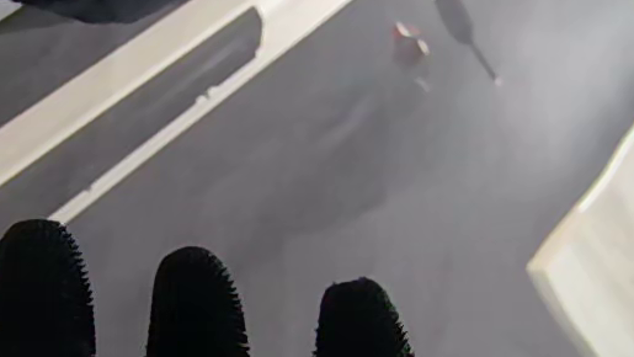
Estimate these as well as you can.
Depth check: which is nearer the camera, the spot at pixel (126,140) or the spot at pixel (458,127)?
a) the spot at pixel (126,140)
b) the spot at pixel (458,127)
a)
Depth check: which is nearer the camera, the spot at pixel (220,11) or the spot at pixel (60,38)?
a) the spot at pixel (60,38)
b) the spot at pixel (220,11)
a)
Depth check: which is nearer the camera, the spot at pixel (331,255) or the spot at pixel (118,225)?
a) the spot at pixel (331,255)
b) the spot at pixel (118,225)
b)
